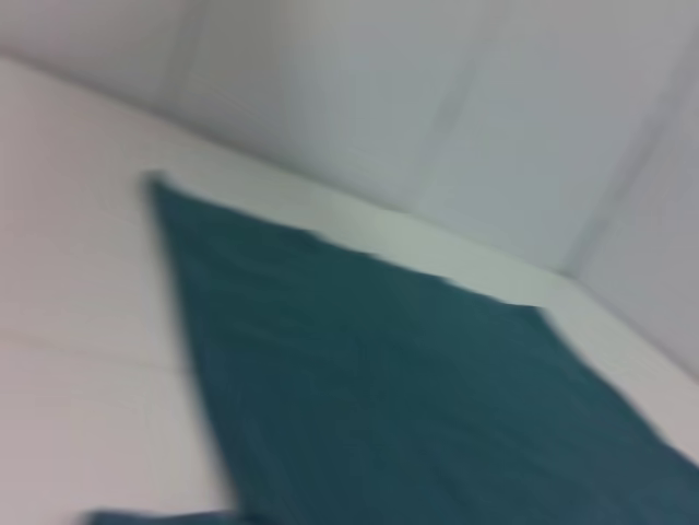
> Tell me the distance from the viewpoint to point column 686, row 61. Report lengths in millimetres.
The z-distance from the camera to point column 686, row 61 is 1116 millimetres.
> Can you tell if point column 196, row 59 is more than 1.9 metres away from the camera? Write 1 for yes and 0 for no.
0
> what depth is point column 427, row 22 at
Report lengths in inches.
Along the camera's viewing axis, point column 427, row 22 is 37.7 inches out.
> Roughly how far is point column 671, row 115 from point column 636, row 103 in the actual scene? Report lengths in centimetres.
Measured point to point, point column 671, row 115 and point column 636, row 103 are 8.1 centimetres apart.
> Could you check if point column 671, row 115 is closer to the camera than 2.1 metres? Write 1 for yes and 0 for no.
1
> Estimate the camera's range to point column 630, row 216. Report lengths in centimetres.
From where the picture was taken, point column 630, row 216 is about 122.3 centimetres away.
